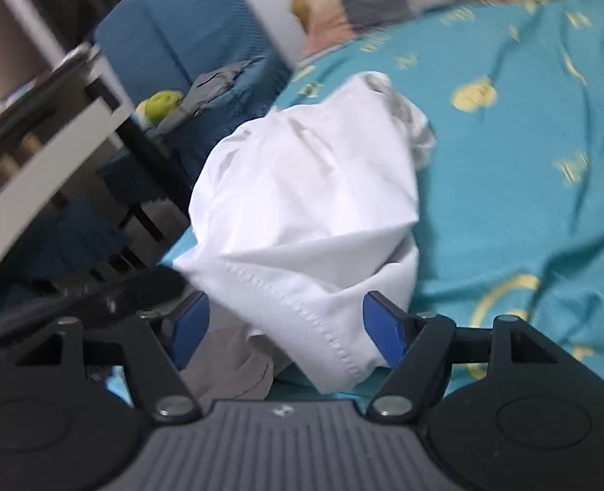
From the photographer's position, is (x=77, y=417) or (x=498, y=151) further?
(x=498, y=151)

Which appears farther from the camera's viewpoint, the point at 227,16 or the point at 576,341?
the point at 227,16

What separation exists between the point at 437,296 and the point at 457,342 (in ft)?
0.47

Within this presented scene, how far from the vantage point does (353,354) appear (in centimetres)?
18.8

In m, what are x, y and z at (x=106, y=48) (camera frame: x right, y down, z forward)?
(-0.778, -0.770, 1.181)

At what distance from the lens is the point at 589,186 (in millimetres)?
245

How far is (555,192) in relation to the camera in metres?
0.26

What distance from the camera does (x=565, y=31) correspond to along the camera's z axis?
0.41m

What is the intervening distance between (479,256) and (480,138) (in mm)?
155

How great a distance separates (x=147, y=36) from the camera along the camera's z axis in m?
1.17

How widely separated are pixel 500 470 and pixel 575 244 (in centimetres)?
23.9

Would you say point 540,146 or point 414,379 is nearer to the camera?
point 414,379

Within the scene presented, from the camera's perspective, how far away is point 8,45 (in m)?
1.37

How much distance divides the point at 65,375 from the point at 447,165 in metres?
0.34

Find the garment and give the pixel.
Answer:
(304, 200)

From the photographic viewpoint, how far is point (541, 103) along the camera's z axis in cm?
34.0

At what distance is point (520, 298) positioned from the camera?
0.638 feet

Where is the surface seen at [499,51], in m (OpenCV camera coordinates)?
(0.304, -0.284, 0.449)
